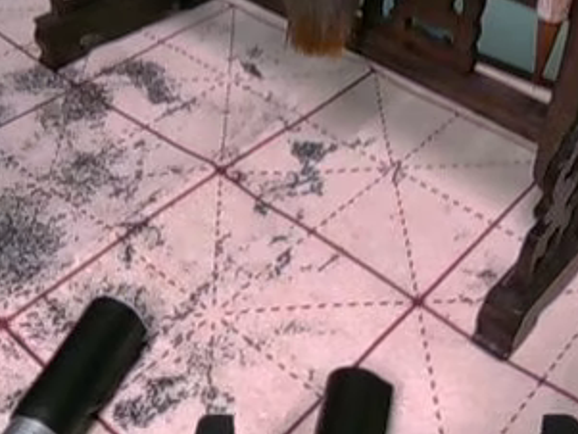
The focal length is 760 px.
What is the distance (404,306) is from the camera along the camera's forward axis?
26.1 centimetres

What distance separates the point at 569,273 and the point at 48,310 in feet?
0.589

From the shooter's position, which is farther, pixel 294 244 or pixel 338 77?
pixel 338 77

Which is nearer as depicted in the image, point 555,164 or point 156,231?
point 555,164

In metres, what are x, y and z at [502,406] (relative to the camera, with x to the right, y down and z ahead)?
(0.066, 0.059, 0.231)

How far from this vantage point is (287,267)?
275 millimetres

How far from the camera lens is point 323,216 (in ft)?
0.962

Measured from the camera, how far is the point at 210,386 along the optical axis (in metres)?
0.242

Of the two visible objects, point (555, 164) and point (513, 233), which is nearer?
point (555, 164)

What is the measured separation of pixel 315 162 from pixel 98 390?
0.429 ft

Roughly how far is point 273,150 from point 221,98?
0.148 ft

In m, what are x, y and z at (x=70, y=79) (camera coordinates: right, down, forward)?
(-0.103, -0.065, 0.367)

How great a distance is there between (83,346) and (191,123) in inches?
5.16

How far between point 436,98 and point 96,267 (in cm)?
17.0

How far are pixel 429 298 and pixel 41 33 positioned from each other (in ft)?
0.736

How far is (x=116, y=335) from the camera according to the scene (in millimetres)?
242

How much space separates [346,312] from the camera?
0.260 metres

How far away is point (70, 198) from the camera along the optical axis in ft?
1.002

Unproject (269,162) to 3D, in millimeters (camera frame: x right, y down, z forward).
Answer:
(-8, -23, 317)

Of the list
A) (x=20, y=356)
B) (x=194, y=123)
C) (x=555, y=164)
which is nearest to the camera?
(x=555, y=164)

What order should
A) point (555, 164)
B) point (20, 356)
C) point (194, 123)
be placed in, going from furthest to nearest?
point (194, 123) > point (20, 356) > point (555, 164)

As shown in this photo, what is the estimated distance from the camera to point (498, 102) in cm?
24.9

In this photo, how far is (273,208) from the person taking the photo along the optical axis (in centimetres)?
29.8
